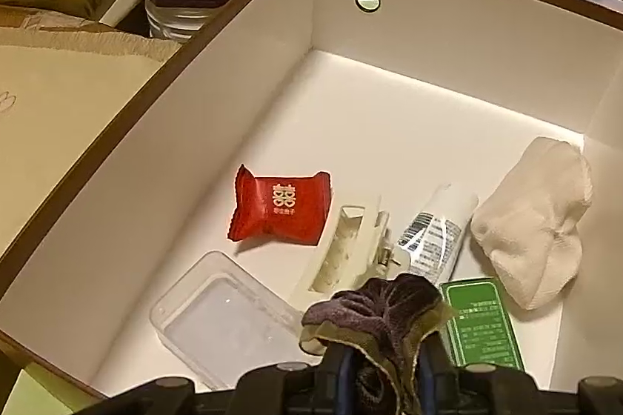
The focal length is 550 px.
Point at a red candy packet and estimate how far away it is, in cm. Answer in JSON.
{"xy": [279, 206], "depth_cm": 32.1}
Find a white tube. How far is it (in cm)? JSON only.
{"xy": [433, 232], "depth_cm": 32.7}
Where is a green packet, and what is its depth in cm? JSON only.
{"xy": [481, 332], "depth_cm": 25.1}
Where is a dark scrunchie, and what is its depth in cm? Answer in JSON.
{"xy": [374, 321], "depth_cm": 13.7}
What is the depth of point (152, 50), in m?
0.858
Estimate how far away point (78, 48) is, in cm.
85.1
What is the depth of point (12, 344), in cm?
15.7
